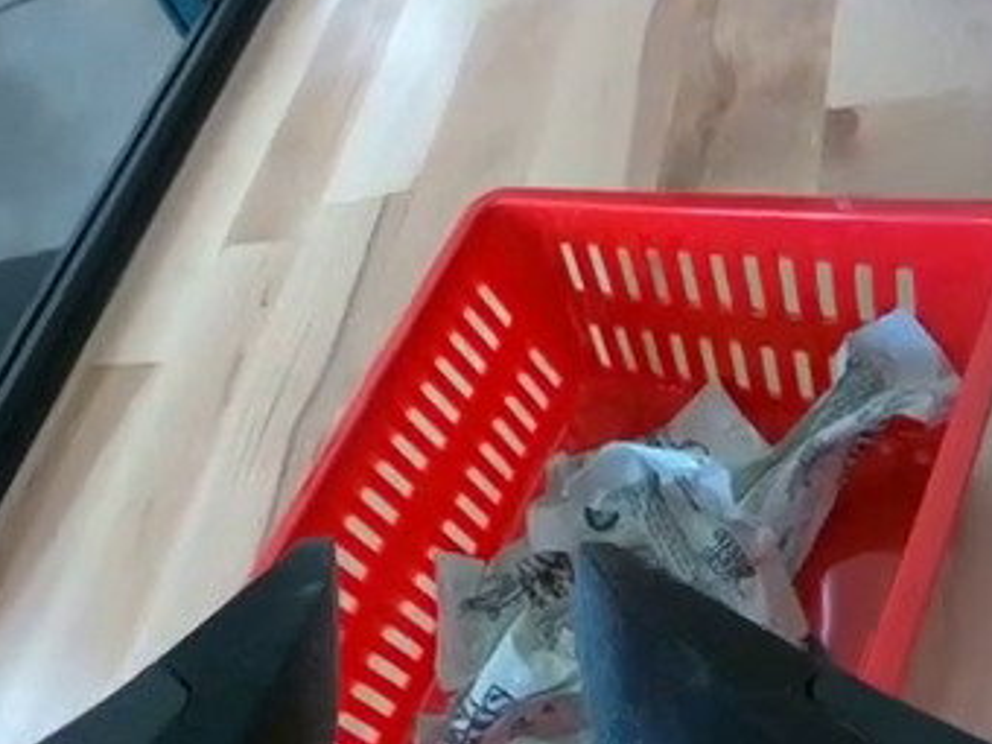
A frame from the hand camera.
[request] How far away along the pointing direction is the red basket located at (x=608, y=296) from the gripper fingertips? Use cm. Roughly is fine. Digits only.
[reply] 12
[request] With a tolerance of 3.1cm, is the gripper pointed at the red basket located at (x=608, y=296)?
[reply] no
